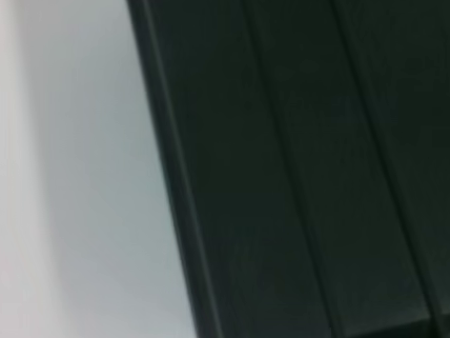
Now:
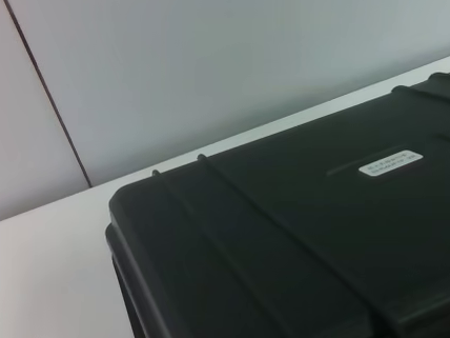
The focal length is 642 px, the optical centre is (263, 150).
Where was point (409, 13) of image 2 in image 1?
out of view
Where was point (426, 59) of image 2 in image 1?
out of view
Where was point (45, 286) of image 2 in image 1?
out of view
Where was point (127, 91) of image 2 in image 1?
out of view
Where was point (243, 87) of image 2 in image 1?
out of view
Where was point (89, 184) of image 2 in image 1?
out of view
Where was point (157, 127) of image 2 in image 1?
out of view
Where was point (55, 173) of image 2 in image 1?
out of view
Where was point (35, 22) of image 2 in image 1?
out of view
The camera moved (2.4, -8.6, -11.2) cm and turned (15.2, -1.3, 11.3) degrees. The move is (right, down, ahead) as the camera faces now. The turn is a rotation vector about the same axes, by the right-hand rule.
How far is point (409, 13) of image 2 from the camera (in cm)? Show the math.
In image 1: out of view, so can't triangulate
Estimated depth ≈ 54.5 cm
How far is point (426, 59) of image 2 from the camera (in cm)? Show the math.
In image 1: out of view, so can't triangulate
Estimated depth ≈ 60.4 cm
